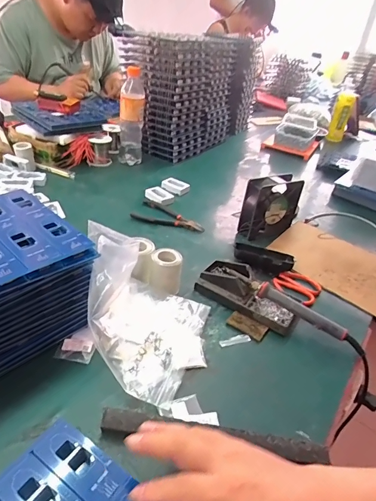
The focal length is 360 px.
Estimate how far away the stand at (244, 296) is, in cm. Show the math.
Edges: (202, 271), (298, 321)
Actual size across the line of sight ≈ 17.0 cm
Size in the image = √((298 − 202)² + (321 − 271)²) = 108 px
Depth = focal length × actual size / size in the image = 360 × 17.0 / 108 = 56.7 cm
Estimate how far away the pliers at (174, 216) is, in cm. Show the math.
Edges: (130, 214), (204, 230)
Actual size across the line of sight ≈ 16.1 cm
Size in the image = √((204 − 130)² + (230 − 214)²) = 76 px
Depth = focal length × actual size / size in the image = 360 × 16.1 / 76 = 76.3 cm
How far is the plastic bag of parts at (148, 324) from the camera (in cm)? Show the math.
Edges: (87, 236), (203, 352)
Actual size across the line of sight ≈ 21.4 cm
Size in the image = √((203 − 87)² + (352 − 236)²) = 164 px
Depth = focal length × actual size / size in the image = 360 × 21.4 / 164 = 47.0 cm
